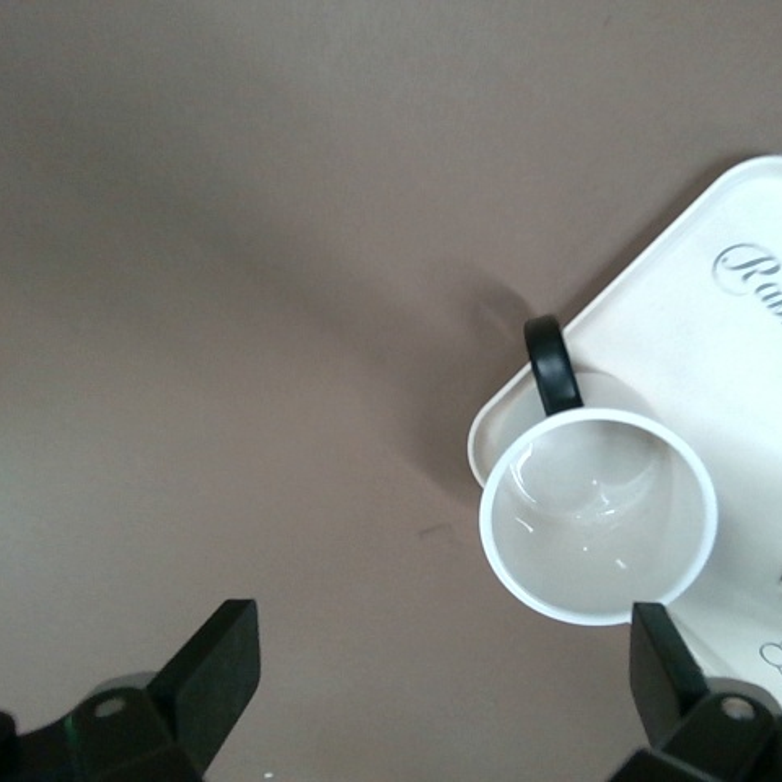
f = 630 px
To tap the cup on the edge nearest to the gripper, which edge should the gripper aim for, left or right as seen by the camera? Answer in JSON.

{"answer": "left"}

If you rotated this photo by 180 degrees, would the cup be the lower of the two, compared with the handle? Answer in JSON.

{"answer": "no"}

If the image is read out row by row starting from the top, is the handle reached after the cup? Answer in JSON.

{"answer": "no"}

